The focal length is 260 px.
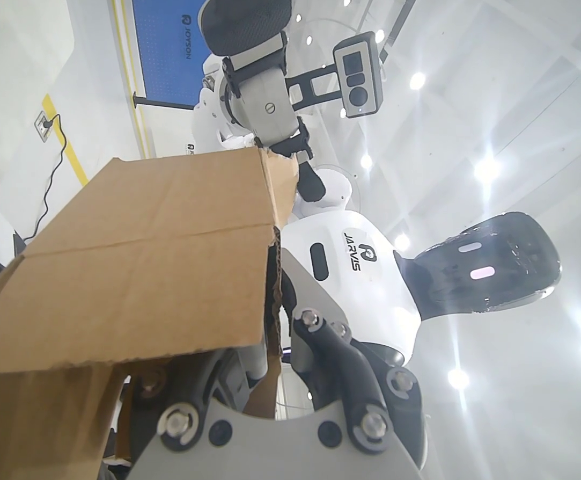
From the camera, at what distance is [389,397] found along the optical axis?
0.222 ft

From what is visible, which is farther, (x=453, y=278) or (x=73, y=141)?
(x=73, y=141)

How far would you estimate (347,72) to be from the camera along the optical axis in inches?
9.71

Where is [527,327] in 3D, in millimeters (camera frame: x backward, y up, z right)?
(-2977, -1033, 2832)

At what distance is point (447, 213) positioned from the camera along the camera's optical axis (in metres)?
4.082

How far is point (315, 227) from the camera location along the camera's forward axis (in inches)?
18.17

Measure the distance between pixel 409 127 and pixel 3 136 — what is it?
5.285 metres

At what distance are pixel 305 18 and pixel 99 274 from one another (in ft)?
25.703

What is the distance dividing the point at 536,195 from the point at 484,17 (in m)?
2.550

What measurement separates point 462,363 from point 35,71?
480.0 cm

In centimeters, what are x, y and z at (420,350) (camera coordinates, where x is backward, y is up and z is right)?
(-419.2, -181.9, 215.9)

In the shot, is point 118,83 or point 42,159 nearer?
point 42,159

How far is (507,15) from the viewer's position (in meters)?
3.183

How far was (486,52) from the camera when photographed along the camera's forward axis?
11.498 feet

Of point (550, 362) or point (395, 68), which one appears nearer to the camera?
point (550, 362)

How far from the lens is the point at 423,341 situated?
416.6 cm

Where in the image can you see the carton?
(154,266)

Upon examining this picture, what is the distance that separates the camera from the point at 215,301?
0.238 ft
